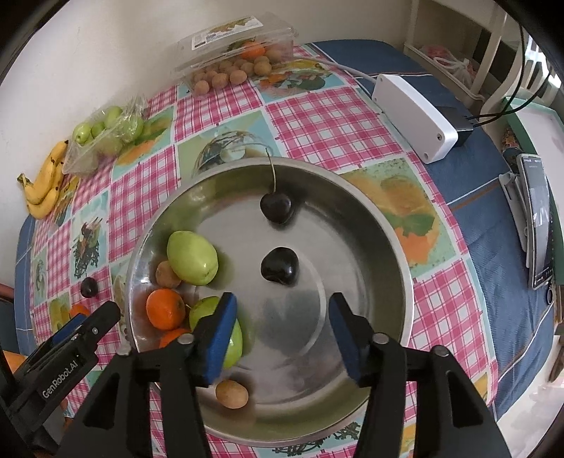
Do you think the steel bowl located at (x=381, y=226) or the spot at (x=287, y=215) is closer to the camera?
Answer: the steel bowl located at (x=381, y=226)
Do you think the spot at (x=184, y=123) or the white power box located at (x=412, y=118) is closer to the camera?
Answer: the white power box located at (x=412, y=118)
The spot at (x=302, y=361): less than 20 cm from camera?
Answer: yep
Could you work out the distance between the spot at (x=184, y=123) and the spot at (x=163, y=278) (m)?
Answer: 0.207 m
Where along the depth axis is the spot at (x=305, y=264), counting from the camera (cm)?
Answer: 17.2 cm
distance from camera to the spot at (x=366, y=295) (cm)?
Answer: 15.3 cm
